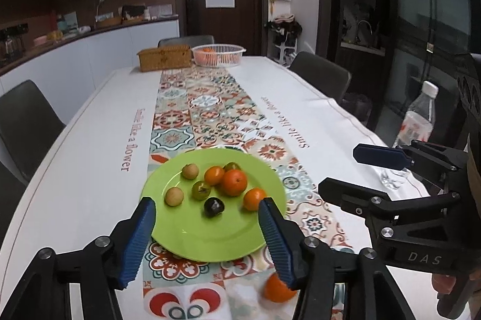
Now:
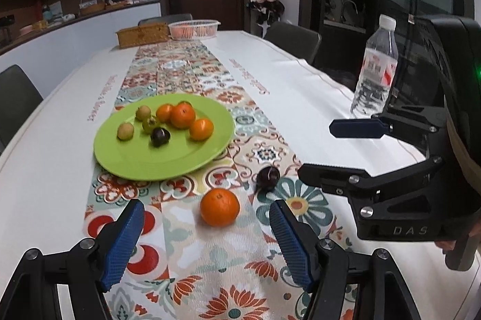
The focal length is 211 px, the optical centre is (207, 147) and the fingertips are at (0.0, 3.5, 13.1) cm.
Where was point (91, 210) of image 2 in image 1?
[150, 286]
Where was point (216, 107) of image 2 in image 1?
[265, 170]
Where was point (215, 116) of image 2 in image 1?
[265, 182]
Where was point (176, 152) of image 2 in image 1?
[232, 226]
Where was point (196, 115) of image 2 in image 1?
[248, 182]
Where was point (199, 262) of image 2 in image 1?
out of view
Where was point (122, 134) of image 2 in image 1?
[172, 200]
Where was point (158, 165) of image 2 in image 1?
[216, 242]
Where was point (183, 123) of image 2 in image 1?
[236, 192]
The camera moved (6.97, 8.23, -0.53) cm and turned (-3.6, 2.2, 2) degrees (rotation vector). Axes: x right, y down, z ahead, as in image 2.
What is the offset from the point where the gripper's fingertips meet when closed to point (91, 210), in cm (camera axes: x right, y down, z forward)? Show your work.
In image 1: (150, 286)
Lens distortion: too large to triangulate
Depth by eye ≈ 22.3 cm
Right of the camera ≈ -14.1 cm
Down from the camera ≈ 7.7 cm
Offset = (right, down, depth) − fingertips = (-14.1, 7.7, 22.3) − (0.0, 3.5, 13.1) = (-14.1, 4.2, 9.2) cm
Between the fingers? no
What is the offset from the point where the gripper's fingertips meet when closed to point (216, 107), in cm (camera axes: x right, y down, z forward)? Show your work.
In image 1: (265, 170)
Lens distortion: small
Without the rotation = (265, 170) rotated by (3.6, -2.2, -2) degrees = (257, 155)
Disparity in y = 155 − 107 = 48 px
Pixels from centre = 155 − 147 = 8 px
Depth = (focal length × move down − pixels from centre × move ahead) / disparity = (211 × 8.23 − 8 × (-0.53)) / 48 = (1736.53 − (-4.24)) / 48 = 1740.77 / 48 = 36.3 cm
Right of the camera = (x − centre x) × depth / focal length = (216 − 207) × 36.3 / 211 = 1.5 cm
Down from the camera = (y − centre y) × depth / focal length = (107 − 147) × 36.3 / 211 = -6.9 cm
Offset = (right, down, depth) − fingertips = (1.5, -6.9, 36.3) − (0.0, 3.5, 13.1) = (1.5, -10.4, 23.2) cm
Between the fingers? no
